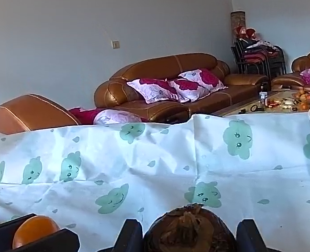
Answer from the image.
camera range to the point at (214, 34):
4.18 metres
the point at (161, 100) distance to camera:
2.58 metres
front-most of the point at (78, 133), the point at (224, 63):
the point at (78, 133)
direct distance the point at (64, 10)–the point at (224, 63):
2.54 metres
the point at (227, 32) distance from viewpoint:
4.42 metres
sensor-to-point at (64, 10) distance:
2.61 metres
the point at (195, 110) camera range:
2.57 metres
